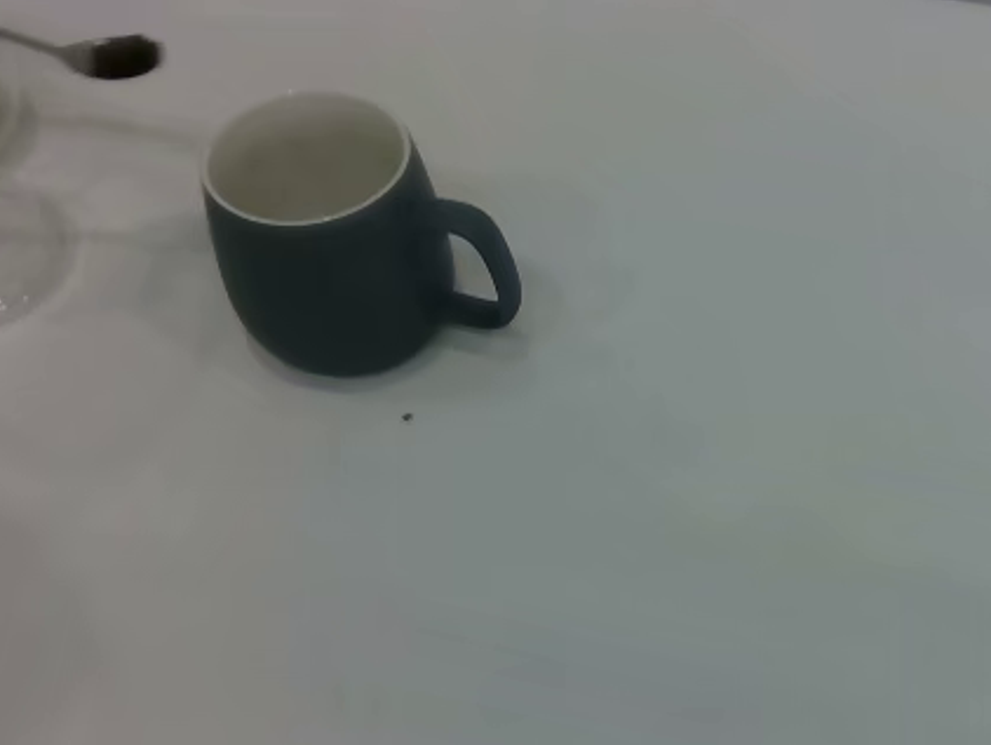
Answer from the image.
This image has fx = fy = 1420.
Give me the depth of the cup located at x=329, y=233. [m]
0.532 m.
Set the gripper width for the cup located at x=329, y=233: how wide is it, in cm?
9.4 cm.
